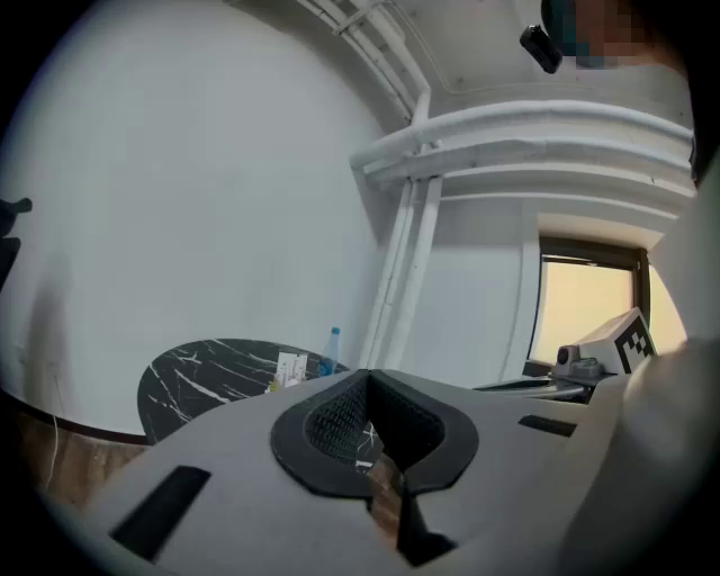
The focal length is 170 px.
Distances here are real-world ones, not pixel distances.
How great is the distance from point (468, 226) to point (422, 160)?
521 mm

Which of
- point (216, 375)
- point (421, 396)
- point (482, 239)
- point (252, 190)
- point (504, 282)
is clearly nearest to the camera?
point (421, 396)

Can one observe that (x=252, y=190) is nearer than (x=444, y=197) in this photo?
Yes

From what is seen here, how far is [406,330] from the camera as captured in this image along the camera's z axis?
89.1 centimetres

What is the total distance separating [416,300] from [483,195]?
888mm

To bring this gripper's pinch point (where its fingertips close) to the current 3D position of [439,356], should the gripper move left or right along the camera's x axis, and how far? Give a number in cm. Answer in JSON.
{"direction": "right", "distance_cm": 44.6}

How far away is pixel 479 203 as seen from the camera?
0.952 m

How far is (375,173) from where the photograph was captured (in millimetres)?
1145

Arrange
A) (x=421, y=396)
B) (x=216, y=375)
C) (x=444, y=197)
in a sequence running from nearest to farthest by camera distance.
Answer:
1. (x=421, y=396)
2. (x=216, y=375)
3. (x=444, y=197)

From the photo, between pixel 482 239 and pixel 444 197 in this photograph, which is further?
pixel 444 197

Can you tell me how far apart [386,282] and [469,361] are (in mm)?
665

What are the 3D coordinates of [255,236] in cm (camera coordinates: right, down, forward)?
(-52.4, -24.8, 73.9)

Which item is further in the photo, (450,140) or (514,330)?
(450,140)

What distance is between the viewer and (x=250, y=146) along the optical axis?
60.6cm

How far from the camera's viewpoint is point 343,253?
116.1 centimetres

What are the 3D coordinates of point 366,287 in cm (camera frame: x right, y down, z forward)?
(2.7, 0.2, 137.1)

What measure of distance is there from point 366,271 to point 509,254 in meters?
0.987

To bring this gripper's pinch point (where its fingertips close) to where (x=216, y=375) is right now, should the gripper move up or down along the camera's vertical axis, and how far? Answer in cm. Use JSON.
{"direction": "down", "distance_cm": 22.6}

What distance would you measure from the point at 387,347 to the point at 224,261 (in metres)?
0.955

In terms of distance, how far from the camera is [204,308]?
597mm

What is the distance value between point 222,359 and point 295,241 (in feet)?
2.212

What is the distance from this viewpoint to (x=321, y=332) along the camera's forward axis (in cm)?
109.9

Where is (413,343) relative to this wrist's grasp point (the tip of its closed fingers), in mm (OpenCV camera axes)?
(315, 308, 923)

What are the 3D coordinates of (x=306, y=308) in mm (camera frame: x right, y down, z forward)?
(-342, 132, 1001)

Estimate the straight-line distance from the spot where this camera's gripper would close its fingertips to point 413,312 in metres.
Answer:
0.840

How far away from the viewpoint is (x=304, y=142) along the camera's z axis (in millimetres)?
801

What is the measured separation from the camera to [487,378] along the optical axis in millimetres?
729
